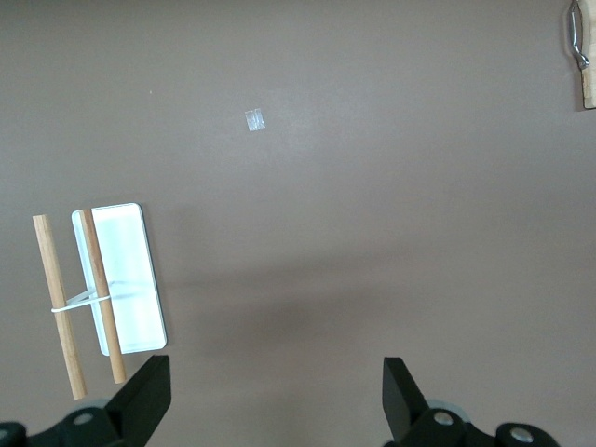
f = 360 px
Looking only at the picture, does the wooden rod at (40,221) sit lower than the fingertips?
no
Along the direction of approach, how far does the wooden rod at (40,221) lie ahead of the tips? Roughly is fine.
about 27 centimetres
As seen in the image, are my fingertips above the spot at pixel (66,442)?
yes
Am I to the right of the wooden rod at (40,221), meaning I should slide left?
yes
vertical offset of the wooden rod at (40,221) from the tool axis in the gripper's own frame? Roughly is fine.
up by 5 centimetres
